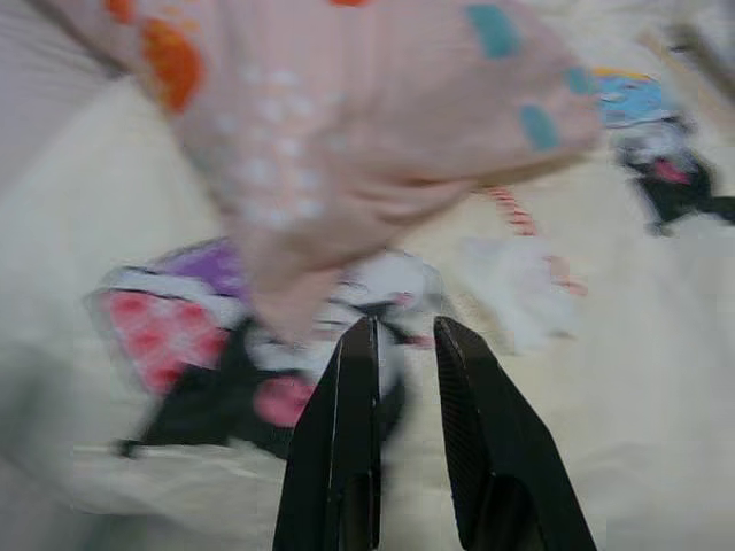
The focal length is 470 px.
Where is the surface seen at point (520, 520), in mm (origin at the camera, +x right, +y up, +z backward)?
(22, -36, -67)

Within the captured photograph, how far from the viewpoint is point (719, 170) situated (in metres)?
0.552

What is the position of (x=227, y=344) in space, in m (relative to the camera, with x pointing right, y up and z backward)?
(-0.100, -0.051, -0.328)

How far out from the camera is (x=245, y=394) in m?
0.327

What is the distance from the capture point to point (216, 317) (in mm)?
332

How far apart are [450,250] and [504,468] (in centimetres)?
33.5

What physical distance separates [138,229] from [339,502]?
34.5 centimetres

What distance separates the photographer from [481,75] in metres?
0.394

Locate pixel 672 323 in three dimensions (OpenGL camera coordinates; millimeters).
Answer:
(258, -42, -391)

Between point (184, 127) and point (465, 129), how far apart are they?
0.751 feet

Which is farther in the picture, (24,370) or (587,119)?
(587,119)

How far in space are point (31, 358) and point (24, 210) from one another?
0.117 meters

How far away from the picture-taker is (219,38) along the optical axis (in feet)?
1.057

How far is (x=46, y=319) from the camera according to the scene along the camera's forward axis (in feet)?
1.083

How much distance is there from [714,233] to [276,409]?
18.20 inches

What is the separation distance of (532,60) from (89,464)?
0.501 metres

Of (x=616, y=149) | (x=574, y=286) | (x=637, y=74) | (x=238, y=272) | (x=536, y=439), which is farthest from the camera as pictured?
(x=637, y=74)

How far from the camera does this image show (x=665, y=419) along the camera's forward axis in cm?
35.4

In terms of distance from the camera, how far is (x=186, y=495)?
1.140 ft

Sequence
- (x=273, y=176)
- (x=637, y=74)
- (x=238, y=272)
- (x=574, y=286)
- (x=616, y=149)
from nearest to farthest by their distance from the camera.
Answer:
(x=273, y=176)
(x=238, y=272)
(x=574, y=286)
(x=616, y=149)
(x=637, y=74)

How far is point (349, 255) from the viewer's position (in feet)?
1.136

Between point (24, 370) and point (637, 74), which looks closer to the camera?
point (24, 370)

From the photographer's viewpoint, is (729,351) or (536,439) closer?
(536,439)
